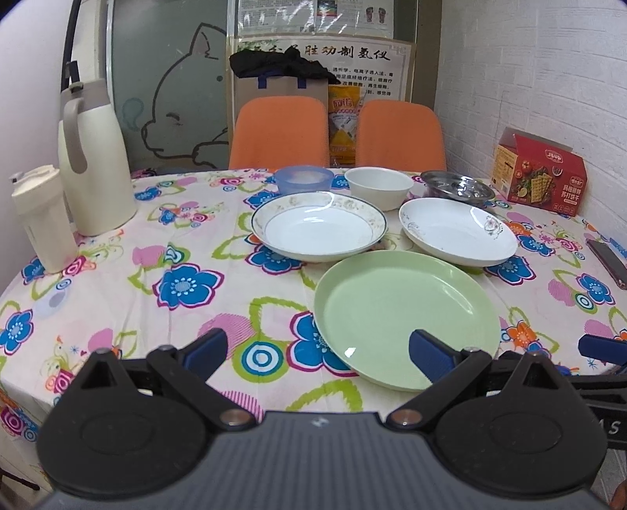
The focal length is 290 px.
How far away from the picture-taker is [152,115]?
4.323 feet

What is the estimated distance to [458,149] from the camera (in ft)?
3.832

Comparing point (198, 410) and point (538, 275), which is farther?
point (538, 275)

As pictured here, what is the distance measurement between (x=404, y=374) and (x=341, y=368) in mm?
51

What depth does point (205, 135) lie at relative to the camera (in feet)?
4.712

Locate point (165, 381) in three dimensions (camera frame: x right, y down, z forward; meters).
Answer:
(-0.046, 0.035, 0.070)

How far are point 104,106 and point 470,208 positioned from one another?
61.7 centimetres

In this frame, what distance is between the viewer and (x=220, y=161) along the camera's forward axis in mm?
1535

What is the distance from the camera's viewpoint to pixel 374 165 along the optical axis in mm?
1039

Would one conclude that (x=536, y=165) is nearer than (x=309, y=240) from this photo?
No

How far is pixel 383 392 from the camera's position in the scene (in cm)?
20.5

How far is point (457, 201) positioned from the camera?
0.442 m

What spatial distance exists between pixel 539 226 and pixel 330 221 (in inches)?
16.60

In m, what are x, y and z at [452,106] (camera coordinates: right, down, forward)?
(0.615, -0.740, 1.158)

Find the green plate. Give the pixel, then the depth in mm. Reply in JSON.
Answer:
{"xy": [403, 314], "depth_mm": 275}

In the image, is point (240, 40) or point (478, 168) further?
point (240, 40)

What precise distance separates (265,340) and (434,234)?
0.291m

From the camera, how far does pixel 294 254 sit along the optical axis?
12.13 inches
